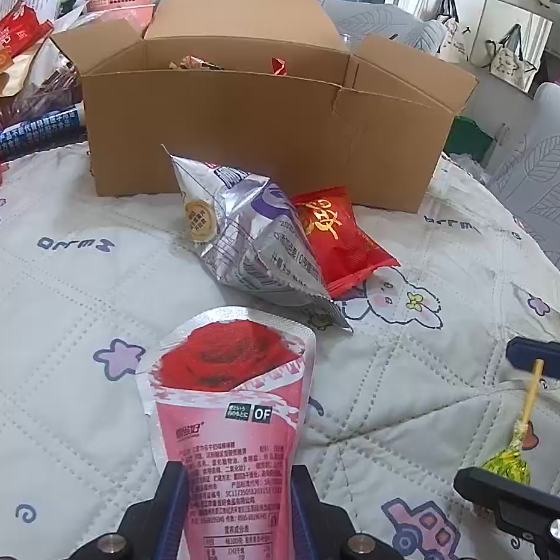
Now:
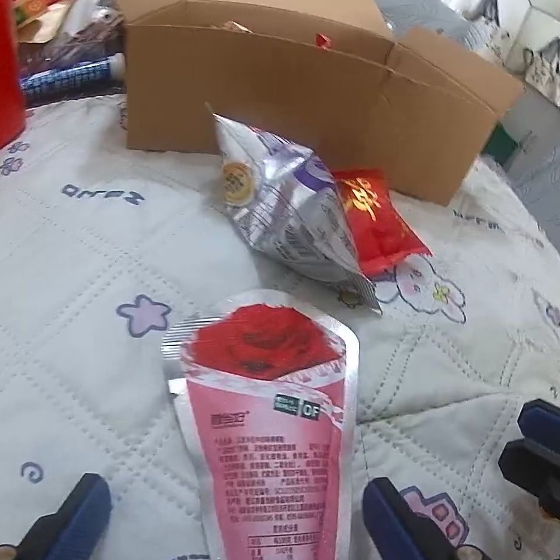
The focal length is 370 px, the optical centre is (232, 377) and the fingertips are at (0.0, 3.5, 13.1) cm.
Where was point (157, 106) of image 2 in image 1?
[120, 152]
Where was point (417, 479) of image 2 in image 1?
[401, 491]
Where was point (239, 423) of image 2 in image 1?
[195, 433]
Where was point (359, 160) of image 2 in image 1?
[320, 180]
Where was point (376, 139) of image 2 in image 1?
[334, 156]
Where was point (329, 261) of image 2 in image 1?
[290, 287]
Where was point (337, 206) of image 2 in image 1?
[292, 231]
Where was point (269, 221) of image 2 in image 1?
[232, 254]
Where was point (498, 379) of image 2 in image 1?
[481, 379]
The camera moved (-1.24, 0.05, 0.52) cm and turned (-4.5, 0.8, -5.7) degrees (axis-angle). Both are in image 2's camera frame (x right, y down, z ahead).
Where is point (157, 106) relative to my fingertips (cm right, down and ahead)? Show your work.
Same point in image 1: (120, 152)
Lens distortion: noticeable, but triangulation still works here
Without the rotation = (120, 152) rotated by (4.5, -0.8, 5.7) degrees = (134, 98)
Parallax in x = 134 - 157 = -23 px
Pixels from centre = 134 - 232 = -98 px
Depth = (focal length * move right - pixels from centre * move ahead) / parallax = (370 * (-1.24) - (-98) * 0.52) / (-23) = (-458.8 - (-50.96)) / (-23) = -407.84 / (-23) = 17.7 cm
Right of the camera: about -4.5 cm
Down from the camera: about -16.5 cm
Offset = (right, down, depth) - fingertips = (-4.5, -16.5, 17.7) - (0.0, 3.5, 13.1) = (-4.5, -20.0, 4.6) cm
Is that point where the fingertips would close? no
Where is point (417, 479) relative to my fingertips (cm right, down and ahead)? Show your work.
Same point in image 1: (401, 491)
Lens distortion: too large to triangulate
Depth: about 12.8 cm
Right of the camera: about 7.2 cm
Down from the camera: about 4.0 cm
Offset = (right, down, depth) - fingertips = (7.2, 4.0, 12.8) - (0.0, 3.5, 13.1) = (7.2, 0.5, -0.3) cm
Is that point where the fingertips would close? no
